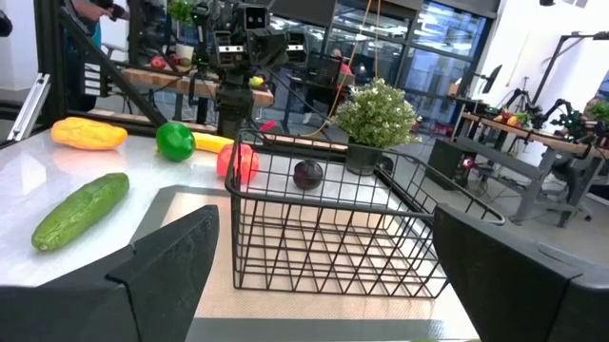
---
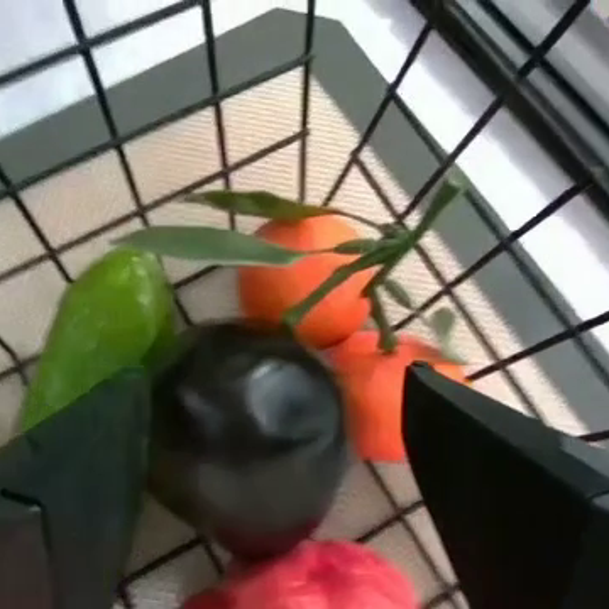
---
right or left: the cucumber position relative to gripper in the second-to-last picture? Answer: left
